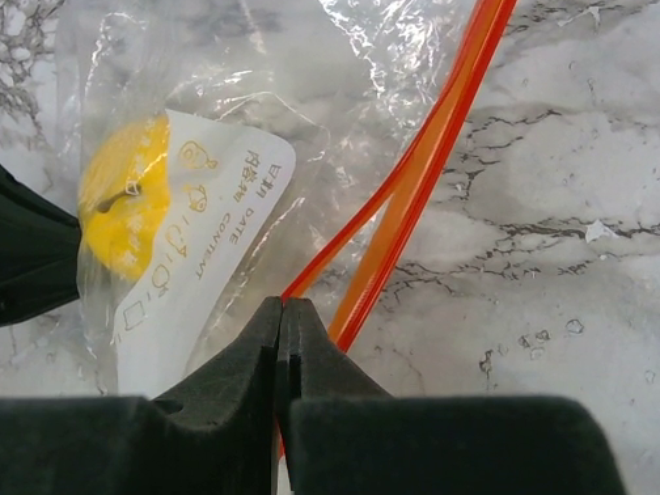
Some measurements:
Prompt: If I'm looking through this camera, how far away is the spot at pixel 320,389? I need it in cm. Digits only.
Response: 8.2

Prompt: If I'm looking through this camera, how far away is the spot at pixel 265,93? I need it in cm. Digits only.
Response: 27.7

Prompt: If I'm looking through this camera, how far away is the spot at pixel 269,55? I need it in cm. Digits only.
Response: 28.0

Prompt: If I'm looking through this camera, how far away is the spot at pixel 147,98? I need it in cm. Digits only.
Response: 31.6

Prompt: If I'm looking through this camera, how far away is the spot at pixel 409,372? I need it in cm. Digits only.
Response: 22.2

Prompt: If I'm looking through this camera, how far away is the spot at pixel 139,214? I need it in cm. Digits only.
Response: 20.8

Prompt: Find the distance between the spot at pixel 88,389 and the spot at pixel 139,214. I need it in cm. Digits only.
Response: 15.1

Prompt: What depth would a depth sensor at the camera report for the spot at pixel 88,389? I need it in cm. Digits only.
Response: 30.1

